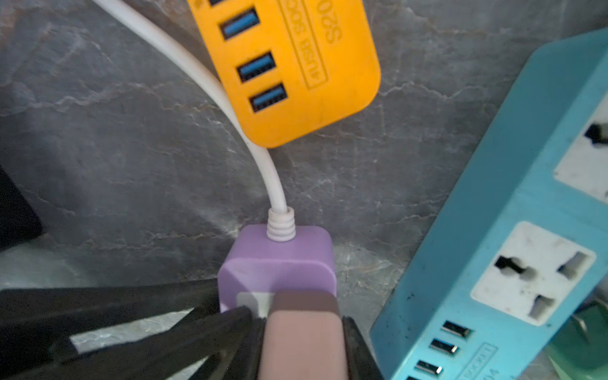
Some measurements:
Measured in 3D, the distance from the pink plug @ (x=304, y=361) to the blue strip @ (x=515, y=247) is 8.5 centimeters.
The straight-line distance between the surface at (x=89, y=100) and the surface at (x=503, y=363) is 21.4 centimeters.
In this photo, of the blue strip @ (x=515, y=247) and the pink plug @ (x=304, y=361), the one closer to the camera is the pink plug.
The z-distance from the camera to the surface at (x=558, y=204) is 8.6 centimeters.
